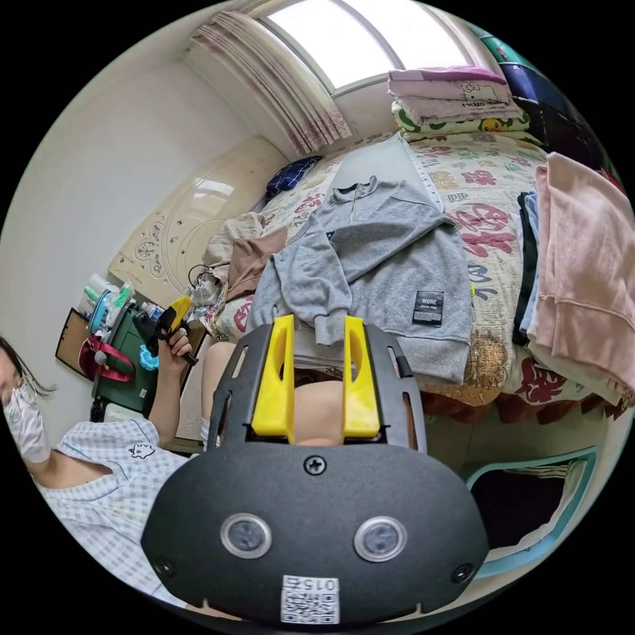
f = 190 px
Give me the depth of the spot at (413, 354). 0.332 m
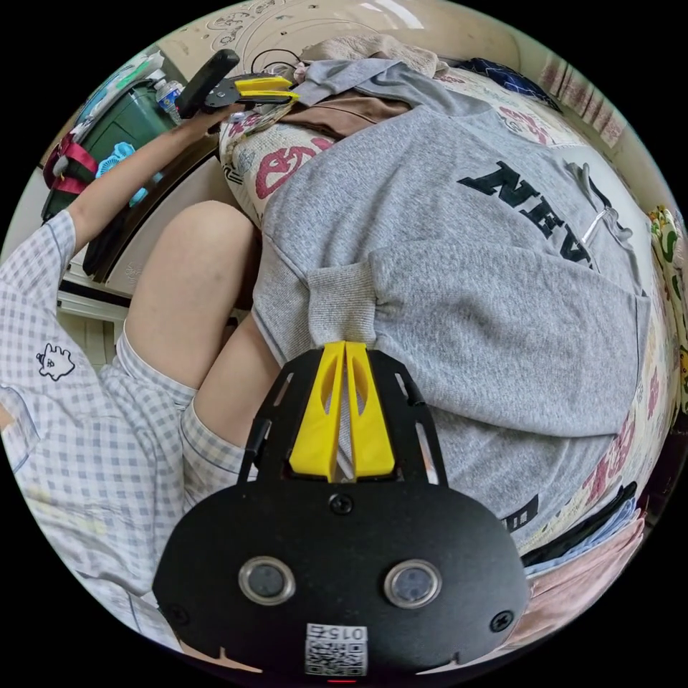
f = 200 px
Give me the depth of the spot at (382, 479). 0.057 m
